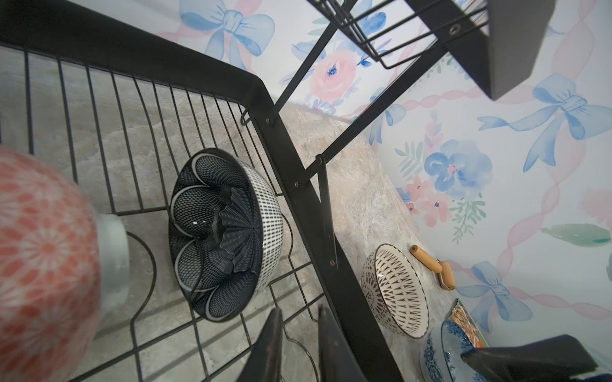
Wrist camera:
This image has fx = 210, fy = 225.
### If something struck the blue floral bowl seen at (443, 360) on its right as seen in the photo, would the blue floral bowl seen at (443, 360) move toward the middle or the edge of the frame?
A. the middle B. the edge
A.

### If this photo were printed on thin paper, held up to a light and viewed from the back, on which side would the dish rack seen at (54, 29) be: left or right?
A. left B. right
B.

